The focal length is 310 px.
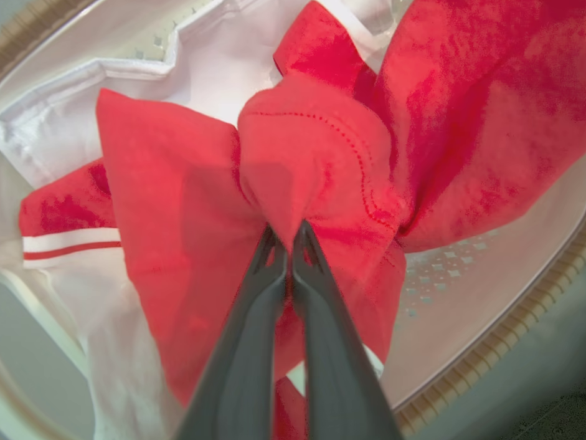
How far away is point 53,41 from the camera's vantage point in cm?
14.3

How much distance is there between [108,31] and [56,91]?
4.3cm

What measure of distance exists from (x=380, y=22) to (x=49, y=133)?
23.2 centimetres

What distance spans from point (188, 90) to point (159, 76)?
2.4 centimetres

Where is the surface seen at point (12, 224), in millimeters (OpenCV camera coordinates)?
(-143, 2, 144)

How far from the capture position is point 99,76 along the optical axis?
16.7 centimetres

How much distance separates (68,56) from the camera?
0.495 feet

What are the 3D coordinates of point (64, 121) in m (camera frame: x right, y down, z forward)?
(-0.128, -0.056, 0.163)

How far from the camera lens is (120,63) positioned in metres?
0.171

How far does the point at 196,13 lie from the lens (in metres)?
0.194

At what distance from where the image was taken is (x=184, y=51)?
20.2cm

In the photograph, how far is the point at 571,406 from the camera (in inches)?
10.74

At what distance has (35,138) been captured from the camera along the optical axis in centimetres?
15.4

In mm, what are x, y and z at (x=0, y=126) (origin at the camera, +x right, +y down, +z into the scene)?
(-141, -45, 137)

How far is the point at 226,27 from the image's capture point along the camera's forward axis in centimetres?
20.9

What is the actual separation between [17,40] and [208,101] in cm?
11.1
